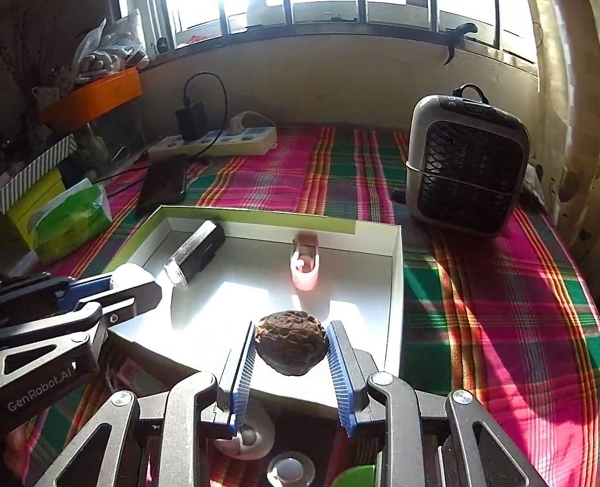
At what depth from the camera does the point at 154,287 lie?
13.7cm

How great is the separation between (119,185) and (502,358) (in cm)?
58.9

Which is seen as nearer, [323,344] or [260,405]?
[323,344]

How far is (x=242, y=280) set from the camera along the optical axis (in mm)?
224

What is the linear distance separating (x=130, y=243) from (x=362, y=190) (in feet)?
0.869

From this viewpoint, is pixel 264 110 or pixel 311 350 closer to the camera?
pixel 311 350

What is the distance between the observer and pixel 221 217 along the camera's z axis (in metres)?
0.254

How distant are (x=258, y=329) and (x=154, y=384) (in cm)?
9.6

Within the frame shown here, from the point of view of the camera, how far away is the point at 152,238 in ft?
0.840

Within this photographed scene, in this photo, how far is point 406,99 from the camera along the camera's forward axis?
0.447m

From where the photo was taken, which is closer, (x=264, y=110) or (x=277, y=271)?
(x=277, y=271)

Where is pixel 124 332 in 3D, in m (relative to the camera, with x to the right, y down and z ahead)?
(-0.151, 0.075, 0.189)

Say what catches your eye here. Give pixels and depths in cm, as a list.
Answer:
- grey desk fan (466, 163): 20.0 cm
- plaid cloth (487, 282): 20.4 cm

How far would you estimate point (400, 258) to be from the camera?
185mm

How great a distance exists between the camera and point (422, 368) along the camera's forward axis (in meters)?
0.156

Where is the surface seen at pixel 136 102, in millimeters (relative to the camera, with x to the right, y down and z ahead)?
(-390, -350, 504)

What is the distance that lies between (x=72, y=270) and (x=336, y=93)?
535 millimetres

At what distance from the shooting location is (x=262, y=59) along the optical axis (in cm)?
45.0
